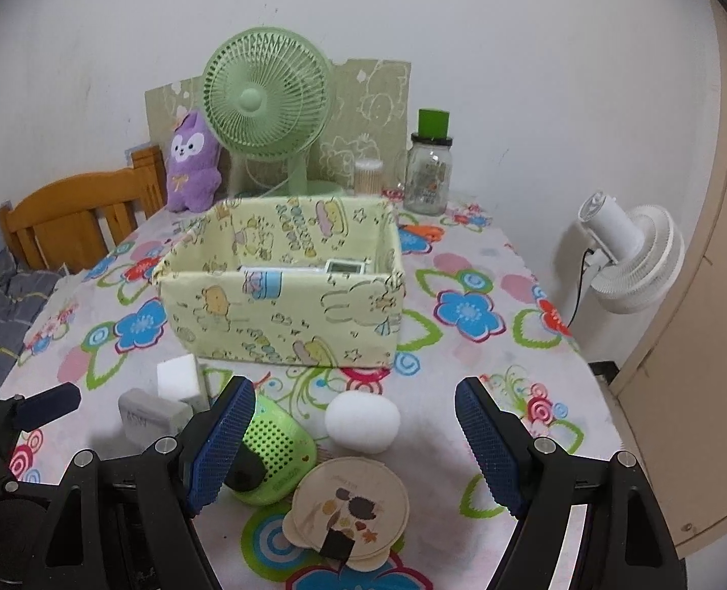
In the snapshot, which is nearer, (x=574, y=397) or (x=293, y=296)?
(x=293, y=296)

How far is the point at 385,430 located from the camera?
208mm

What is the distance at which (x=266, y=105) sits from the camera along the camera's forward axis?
355 mm

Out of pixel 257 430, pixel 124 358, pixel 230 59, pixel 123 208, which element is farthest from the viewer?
pixel 123 208

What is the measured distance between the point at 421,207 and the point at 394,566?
510 millimetres

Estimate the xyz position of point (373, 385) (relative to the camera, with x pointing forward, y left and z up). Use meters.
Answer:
(0.252, -0.009, -0.075)

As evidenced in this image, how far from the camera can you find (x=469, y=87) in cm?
51.1

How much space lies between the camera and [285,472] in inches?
7.12

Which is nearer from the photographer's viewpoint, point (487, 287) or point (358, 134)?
point (487, 287)

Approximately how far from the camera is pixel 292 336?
0.236 m

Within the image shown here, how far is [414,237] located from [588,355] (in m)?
1.076

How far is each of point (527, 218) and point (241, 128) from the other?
65.5 cm

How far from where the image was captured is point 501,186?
2.094ft

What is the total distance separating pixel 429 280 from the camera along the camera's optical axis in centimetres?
37.6

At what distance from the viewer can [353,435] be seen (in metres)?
0.206

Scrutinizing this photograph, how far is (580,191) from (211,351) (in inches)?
33.13

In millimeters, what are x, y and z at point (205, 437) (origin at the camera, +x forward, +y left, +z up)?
(73, 44, -40)

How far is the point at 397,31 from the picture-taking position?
0.445m

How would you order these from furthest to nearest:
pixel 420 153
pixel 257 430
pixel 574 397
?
1. pixel 420 153
2. pixel 574 397
3. pixel 257 430

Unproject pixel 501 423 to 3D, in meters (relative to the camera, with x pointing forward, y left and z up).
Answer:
(0.082, -0.041, -0.038)

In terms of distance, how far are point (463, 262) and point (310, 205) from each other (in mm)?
218

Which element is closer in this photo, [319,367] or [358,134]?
[319,367]

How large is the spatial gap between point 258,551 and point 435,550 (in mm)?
111
